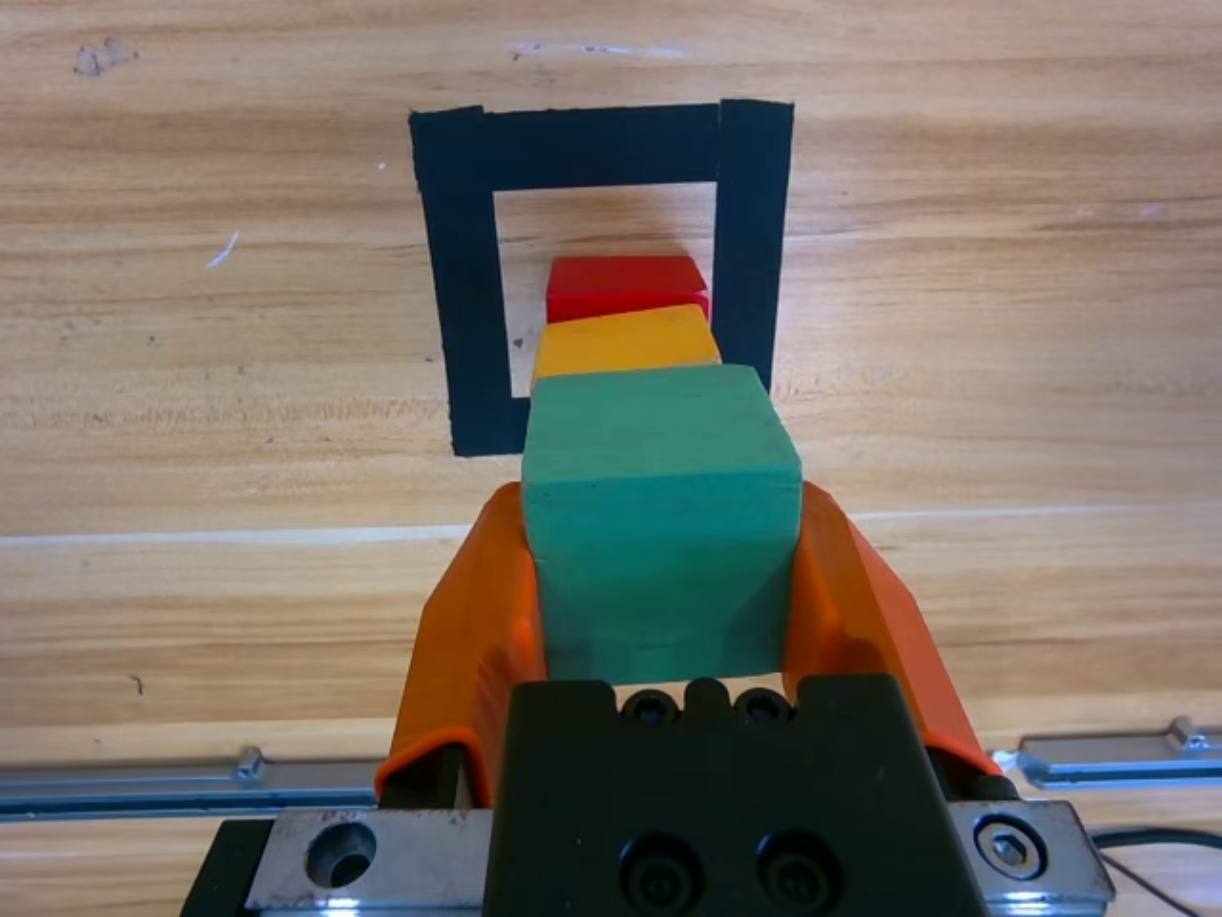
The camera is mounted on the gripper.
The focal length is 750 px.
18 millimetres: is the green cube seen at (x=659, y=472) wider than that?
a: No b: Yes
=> b
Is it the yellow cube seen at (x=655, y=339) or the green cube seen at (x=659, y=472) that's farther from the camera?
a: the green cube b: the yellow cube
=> b
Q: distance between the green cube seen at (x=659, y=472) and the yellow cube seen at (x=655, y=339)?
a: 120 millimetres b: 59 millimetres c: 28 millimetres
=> b
